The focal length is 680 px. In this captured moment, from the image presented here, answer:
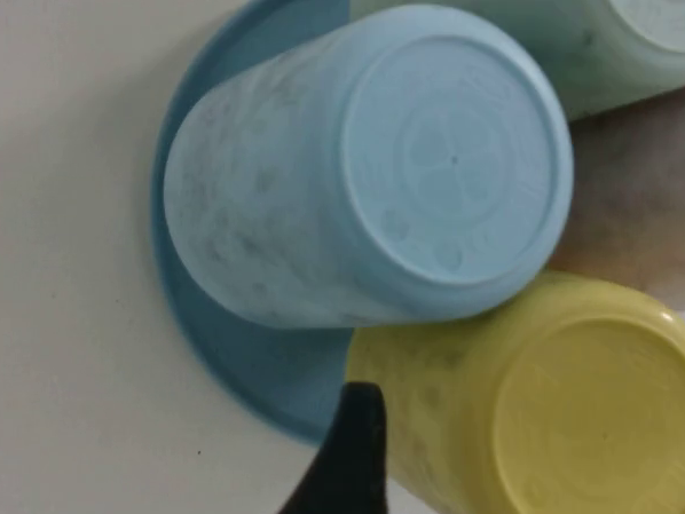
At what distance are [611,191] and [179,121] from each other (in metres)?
0.154

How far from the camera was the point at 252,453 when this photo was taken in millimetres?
262

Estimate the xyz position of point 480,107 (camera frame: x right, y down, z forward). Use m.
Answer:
(0.026, -0.029, 0.131)

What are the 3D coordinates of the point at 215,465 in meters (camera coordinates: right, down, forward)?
(-0.047, 0.078, 0.258)

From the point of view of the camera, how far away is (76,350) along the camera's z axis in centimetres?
24.6

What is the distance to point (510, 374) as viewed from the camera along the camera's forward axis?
5.22 inches

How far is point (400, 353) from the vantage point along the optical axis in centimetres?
16.7

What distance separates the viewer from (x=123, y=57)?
0.834 ft

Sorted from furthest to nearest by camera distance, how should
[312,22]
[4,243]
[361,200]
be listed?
1. [312,22]
2. [4,243]
3. [361,200]

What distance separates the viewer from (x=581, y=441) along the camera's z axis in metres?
0.136

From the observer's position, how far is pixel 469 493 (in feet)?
0.441

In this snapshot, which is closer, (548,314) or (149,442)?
(548,314)

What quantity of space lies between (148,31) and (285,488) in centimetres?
18.1

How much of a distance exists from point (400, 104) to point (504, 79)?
0.022 metres

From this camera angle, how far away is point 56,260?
24.5 cm

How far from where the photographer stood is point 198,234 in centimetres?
17.1

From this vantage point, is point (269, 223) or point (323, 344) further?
point (323, 344)

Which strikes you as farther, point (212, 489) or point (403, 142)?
point (212, 489)

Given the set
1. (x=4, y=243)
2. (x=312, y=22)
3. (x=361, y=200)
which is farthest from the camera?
(x=312, y=22)

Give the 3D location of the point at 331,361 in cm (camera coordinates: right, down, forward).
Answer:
(-0.4, 4.1, 26.8)

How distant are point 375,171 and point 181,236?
76 mm
